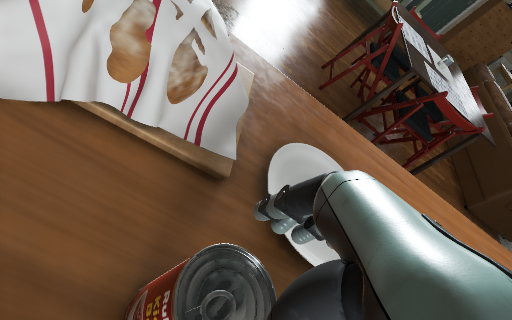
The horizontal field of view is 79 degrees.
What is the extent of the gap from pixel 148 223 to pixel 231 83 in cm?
18.9

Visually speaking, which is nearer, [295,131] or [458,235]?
[295,131]

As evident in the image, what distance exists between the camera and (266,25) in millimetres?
2716

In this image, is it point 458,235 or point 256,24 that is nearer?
point 458,235

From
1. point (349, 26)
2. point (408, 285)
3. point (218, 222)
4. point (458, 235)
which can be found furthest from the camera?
point (349, 26)

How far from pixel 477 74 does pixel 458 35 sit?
2.664 m

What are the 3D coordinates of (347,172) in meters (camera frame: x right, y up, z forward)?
(0.040, -0.005, 0.135)

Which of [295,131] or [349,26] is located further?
[349,26]

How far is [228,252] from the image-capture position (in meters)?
0.217

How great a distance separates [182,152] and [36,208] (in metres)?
0.145

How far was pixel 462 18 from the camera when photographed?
6.255 metres

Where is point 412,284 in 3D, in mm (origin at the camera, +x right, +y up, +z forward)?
(37, -29, 74)

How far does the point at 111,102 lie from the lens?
313mm

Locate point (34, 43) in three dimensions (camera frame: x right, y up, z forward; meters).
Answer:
(-0.204, 0.107, 0.287)

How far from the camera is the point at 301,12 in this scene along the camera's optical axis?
3.347 metres

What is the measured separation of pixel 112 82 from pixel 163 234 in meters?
0.157

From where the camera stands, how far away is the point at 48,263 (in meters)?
0.243

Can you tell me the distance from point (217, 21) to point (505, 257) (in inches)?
36.14

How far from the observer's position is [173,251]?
0.305 metres

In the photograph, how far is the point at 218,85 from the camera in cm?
37.0

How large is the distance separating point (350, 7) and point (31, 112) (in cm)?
507.6

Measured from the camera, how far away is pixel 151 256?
0.953ft

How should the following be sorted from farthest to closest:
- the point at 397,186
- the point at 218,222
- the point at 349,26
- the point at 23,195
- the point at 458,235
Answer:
the point at 349,26 → the point at 458,235 → the point at 397,186 → the point at 218,222 → the point at 23,195
